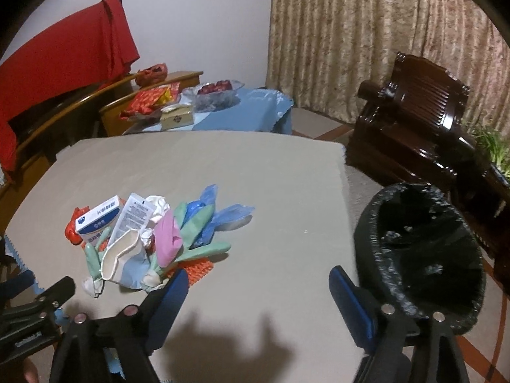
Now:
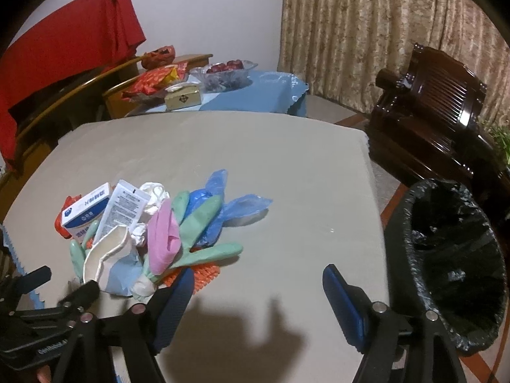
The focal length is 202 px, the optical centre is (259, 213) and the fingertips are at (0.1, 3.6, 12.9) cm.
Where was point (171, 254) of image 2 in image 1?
[175, 250]
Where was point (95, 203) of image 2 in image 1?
[107, 212]
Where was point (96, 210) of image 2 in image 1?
[108, 219]
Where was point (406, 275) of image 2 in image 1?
[372, 266]
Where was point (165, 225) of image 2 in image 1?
[169, 228]
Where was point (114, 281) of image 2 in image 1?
[126, 275]
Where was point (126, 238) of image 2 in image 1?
[137, 239]
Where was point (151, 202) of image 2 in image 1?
[156, 212]
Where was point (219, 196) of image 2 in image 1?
[212, 206]
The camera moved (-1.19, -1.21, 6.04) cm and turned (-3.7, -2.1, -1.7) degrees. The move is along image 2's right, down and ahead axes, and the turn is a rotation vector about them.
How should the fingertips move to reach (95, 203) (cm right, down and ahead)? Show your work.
Match in image 1: (107, 212)
Lens distortion: too large to triangulate
Estimated depth ≈ 21.8 cm
Right of the camera ≈ -23.6 cm
Down from the camera ≈ -1.5 cm
Offset = (right, down, depth) − fingertips = (-23.6, -1.5, 21.8) − (0.1, 3.6, 12.9) = (-23.7, -5.1, 8.9) cm
Would the fingertips close on that exact spot? no
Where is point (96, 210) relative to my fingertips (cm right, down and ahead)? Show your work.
Match in image 1: (108, 219)
Lens distortion: too large to triangulate
Estimated depth ≈ 22.6 cm
Right of the camera ≈ -24.2 cm
Down from the camera ≈ -0.5 cm
Offset = (right, down, depth) − fingertips = (-24.2, -0.5, 22.6) − (0.1, 3.6, 12.9) = (-24.3, -4.1, 9.7) cm
Would the fingertips close on that exact spot? no
